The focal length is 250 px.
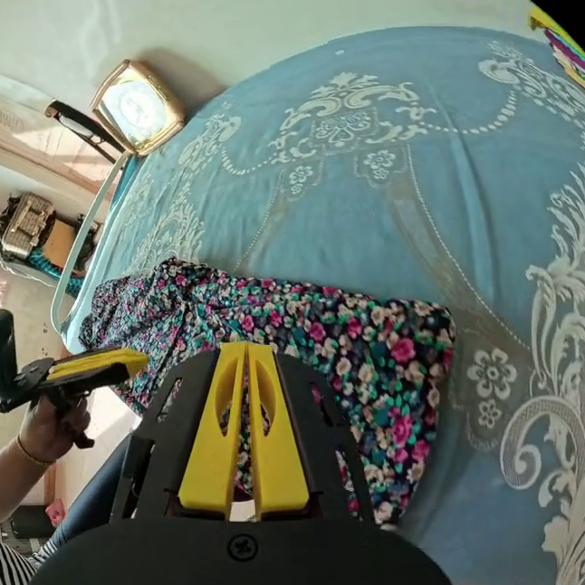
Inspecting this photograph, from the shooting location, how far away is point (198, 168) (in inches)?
20.80

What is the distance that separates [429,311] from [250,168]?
1.206 ft

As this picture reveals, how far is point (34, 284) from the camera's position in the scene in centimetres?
172.7

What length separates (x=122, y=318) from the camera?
42.3 cm

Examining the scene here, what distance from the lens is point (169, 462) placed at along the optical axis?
2.09 inches

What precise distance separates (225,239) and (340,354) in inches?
9.93

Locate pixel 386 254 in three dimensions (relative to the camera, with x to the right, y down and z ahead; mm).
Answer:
(85, -36, 229)

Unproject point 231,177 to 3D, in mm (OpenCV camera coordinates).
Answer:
(-99, -209, 432)

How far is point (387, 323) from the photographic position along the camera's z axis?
165mm

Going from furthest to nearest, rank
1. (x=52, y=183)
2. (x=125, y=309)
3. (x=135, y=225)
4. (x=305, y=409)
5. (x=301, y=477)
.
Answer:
(x=52, y=183)
(x=135, y=225)
(x=125, y=309)
(x=305, y=409)
(x=301, y=477)

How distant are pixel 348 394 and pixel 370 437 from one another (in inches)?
1.38

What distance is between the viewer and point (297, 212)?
0.308 metres

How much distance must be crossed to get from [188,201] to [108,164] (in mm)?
1242

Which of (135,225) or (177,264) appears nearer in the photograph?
(177,264)

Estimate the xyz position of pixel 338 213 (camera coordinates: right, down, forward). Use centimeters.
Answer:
(5.0, -8.6, 27.7)

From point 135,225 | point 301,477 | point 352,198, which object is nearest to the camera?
point 301,477

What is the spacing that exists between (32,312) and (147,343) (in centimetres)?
271.8

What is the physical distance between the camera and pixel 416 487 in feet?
0.434

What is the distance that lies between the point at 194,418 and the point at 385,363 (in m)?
0.129

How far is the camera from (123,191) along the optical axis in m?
0.848

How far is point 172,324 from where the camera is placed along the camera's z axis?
324 millimetres

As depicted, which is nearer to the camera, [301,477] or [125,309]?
[301,477]

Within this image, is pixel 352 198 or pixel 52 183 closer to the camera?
pixel 352 198
